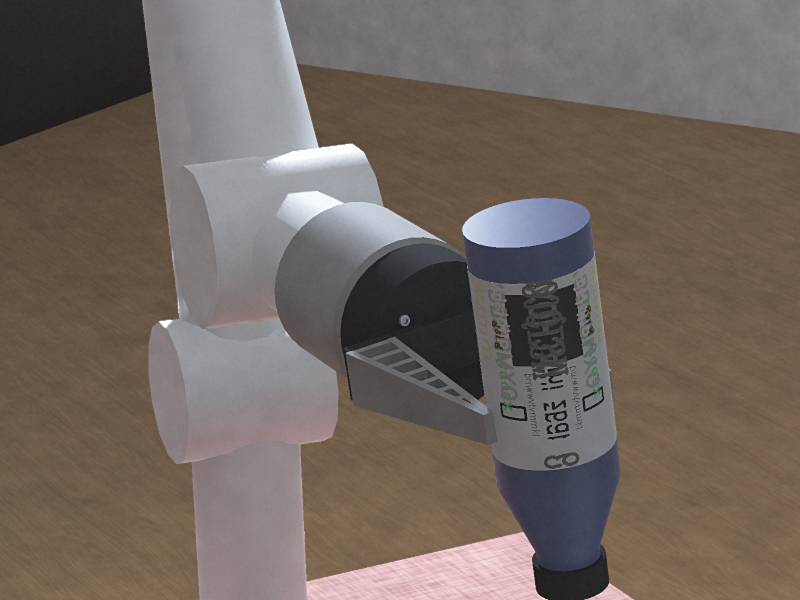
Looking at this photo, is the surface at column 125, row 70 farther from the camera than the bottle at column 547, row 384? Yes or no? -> yes
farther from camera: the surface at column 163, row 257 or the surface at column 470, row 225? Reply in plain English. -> Ranking the surface at column 163, row 257 and the surface at column 470, row 225 by depth, the farther comes out as the surface at column 163, row 257.
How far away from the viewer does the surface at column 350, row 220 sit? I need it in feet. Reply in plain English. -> The camera is separated from the surface at column 350, row 220 by 4.6 ft.
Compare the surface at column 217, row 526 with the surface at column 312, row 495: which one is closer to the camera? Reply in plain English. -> Out of the surface at column 217, row 526 and the surface at column 312, row 495, closest to the camera is the surface at column 217, row 526.
